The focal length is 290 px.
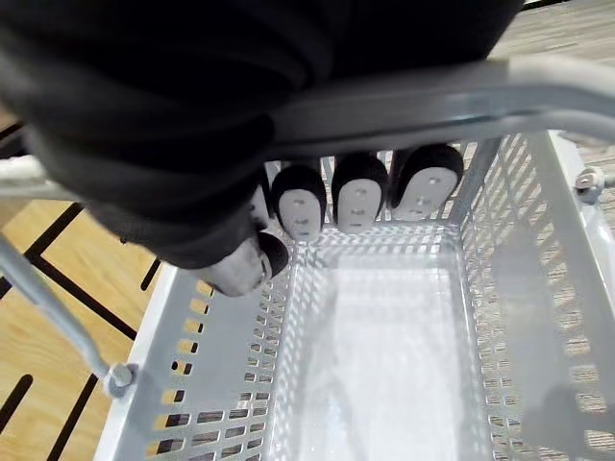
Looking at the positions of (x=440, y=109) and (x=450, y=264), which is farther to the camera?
(x=450, y=264)

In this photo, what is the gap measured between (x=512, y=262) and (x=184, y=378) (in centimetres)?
24.5

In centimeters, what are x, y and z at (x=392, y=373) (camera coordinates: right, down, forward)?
(9.9, 14.2, 31.2)

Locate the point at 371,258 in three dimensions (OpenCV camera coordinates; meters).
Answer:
(0.090, 0.022, 0.369)

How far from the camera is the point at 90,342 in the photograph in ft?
0.583

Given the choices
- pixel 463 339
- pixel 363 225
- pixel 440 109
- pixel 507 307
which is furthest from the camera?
pixel 463 339

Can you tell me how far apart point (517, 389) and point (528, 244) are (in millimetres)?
99

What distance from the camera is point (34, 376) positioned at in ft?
1.138

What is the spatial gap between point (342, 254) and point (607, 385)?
273 millimetres

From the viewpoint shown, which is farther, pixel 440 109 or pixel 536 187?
pixel 536 187

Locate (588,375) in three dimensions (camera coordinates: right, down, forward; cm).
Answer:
(13.7, 6.4, 13.5)

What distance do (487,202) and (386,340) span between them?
0.580 ft

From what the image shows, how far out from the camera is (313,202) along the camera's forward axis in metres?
0.087

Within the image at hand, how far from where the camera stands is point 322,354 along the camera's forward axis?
0.335 metres

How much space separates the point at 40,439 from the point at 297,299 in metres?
0.351

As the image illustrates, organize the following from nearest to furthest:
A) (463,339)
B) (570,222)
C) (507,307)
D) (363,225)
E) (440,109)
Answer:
(440,109) < (363,225) < (570,222) < (507,307) < (463,339)

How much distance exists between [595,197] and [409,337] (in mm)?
220

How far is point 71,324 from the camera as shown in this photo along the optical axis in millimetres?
177

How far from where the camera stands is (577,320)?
0.478 feet

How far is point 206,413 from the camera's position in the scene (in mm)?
209

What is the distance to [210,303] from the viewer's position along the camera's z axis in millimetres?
219

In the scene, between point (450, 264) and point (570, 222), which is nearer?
point (570, 222)

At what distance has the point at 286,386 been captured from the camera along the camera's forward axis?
32.3 cm
